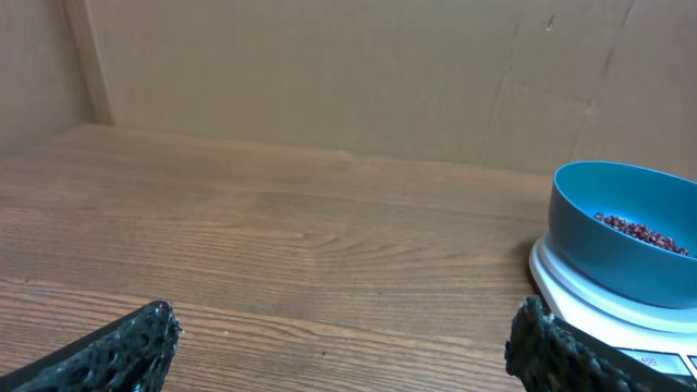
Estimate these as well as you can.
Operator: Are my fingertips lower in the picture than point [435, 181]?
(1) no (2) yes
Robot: 2
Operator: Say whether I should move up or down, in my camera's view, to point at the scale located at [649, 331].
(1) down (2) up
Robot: 1
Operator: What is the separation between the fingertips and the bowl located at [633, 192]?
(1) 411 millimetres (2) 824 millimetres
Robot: 1
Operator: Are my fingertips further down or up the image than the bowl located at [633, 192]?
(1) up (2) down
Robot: 2
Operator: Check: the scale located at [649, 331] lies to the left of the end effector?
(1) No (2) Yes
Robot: 1
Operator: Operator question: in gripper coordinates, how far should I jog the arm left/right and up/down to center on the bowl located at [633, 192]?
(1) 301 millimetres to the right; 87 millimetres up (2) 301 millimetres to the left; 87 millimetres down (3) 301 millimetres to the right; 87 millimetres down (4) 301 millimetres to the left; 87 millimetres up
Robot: 3
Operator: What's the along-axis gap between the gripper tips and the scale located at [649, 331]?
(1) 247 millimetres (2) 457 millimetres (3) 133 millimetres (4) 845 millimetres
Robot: 3
